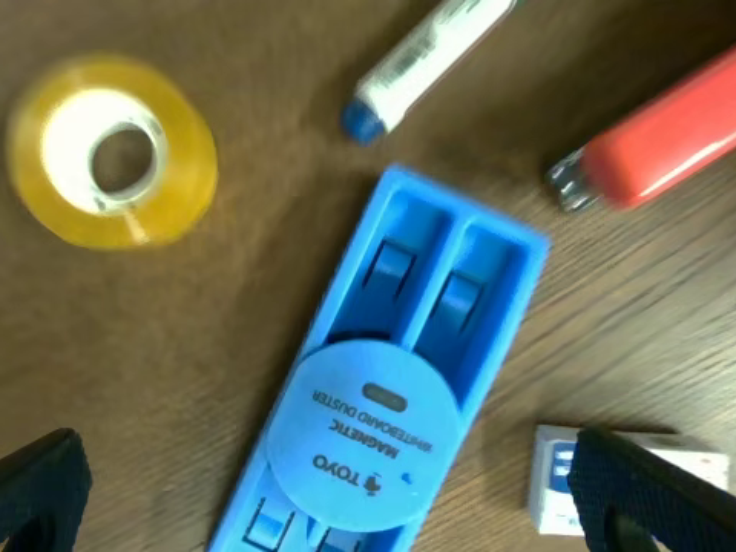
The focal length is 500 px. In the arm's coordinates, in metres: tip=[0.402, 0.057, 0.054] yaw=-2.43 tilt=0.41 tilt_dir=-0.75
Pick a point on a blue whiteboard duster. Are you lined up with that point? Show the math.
Blue whiteboard duster: pixel (396, 385)
Going straight down, the gripper lands at: (338, 393)
Offset right in the picture ≈ 0.015 m
Offset up in the picture ≈ 0.003 m
Picture right, in the arm's axes = (cos(yaw), sin(yaw)) = (cos(-2.43), sin(-2.43)) = (-0.757, -0.653)
Picture up, in the arm's axes = (-sin(yaw), cos(yaw)) = (0.653, -0.757)
Move = offset right * picture right + offset up * picture up = 0.015 * (-0.757, -0.653) + 0.003 * (0.653, -0.757) = (-0.009, -0.012) m
New position = tip + move = (0.402, 0.057) + (-0.009, -0.012) = (0.393, 0.045) m
Length of the move = sqrt((-0.009)^2 + (-0.012)^2) = 0.015 m
Lined up (within 0.02 m)? 0.015 < 0.02, so yes
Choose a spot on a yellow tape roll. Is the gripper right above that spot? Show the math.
Yellow tape roll: pixel (112, 154)
Going straight down, the gripper lands at: (338, 393)
Offset right in the picture ≈ -0.074 m
Offset up in the picture ≈ 0.069 m
Picture right, in the arm's axes = (cos(yaw), sin(yaw)) = (cos(-2.43), sin(-2.43)) = (-0.757, -0.653)
Picture up, in the arm's axes = (-sin(yaw), cos(yaw)) = (0.653, -0.757)
Move = offset right * picture right + offset up * picture up = -0.074 * (-0.757, -0.653) + 0.069 * (0.653, -0.757) = (0.101, -0.004) m
New position = tip + move = (0.402, 0.057) + (0.101, -0.004) = (0.503, 0.053) m
Length of the move = sqrt(0.101^2 + (-0.004)^2) = 0.101 m
Lined up (within 0.02 m)? 0.101 >= 0.02, so no
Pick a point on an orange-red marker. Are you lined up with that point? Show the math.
Orange-red marker: pixel (703, 114)
Going straight down, the gripper lands at: (338, 393)
Offset right in the picture ≈ 0.087 m
Offset up in the picture ≈ 0.072 m
Picture right, in the arm's axes = (cos(yaw), sin(yaw)) = (cos(-2.43), sin(-2.43)) = (-0.757, -0.653)
Picture up, in the arm's axes = (-sin(yaw), cos(yaw)) = (0.653, -0.757)
Move = offset right * picture right + offset up * picture up = 0.087 * (-0.757, -0.653) + 0.072 * (0.653, -0.757) = (-0.019, -0.111) m
New position = tip + move = (0.402, 0.057) + (-0.019, -0.111) = (0.383, -0.054) m
Length of the move = sqrt((-0.019)^2 + (-0.111)^2) = 0.113 m
Lined up (within 0.02 m)? 0.113 >= 0.02, so no
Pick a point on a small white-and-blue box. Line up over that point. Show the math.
Small white-and-blue box: pixel (557, 503)
Going straight down, the gripper lands at: (338, 393)
Offset right in the picture ≈ 0.065 m
Offset up in the picture ≈ -0.036 m
Picture right, in the arm's axes = (cos(yaw), sin(yaw)) = (cos(-2.43), sin(-2.43)) = (-0.757, -0.653)
Picture up, in the arm's axes = (-sin(yaw), cos(yaw)) = (0.653, -0.757)
Move = offset right * picture right + offset up * picture up = 0.065 * (-0.757, -0.653) + (-0.036) * (0.653, -0.757) = (-0.073, -0.015) m
New position = tip + move = (0.402, 0.057) + (-0.073, -0.015) = (0.329, 0.042) m
Length of the move = sqrt((-0.073)^2 + (-0.015)^2) = 0.075 m
Lined up already (within 0.02 m)? 0.075 >= 0.02, so no
